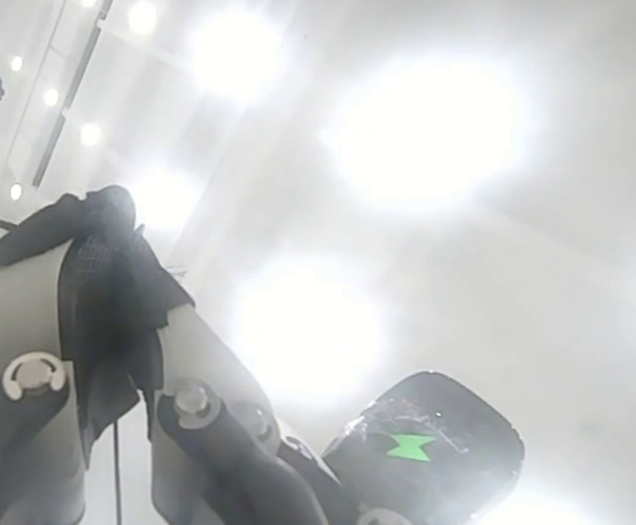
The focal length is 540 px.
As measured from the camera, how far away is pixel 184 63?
17.480 feet

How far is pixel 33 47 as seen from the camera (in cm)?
574.1

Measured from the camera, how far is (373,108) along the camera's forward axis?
4778 mm

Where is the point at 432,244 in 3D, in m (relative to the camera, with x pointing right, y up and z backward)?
(0.724, 0.139, -4.552)

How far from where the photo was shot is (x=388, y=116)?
473.9cm

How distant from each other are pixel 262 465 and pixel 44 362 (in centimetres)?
3.9

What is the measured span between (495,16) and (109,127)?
11.597 ft

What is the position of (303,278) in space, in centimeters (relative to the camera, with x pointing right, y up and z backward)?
(-18.4, -12.9, -479.0)

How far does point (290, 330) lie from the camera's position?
476.4 cm

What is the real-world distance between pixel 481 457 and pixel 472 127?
409.3cm

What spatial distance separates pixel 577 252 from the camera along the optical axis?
13.958 ft

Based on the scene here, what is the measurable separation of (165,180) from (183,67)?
1140 millimetres

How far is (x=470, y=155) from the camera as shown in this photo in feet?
14.859

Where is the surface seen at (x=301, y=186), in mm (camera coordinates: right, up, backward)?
(-207, 652, -4880)

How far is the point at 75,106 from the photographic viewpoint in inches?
226.79

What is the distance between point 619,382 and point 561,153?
1.469m

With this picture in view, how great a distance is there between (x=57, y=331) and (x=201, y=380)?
34 mm

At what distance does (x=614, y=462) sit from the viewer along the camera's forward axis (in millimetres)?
4038
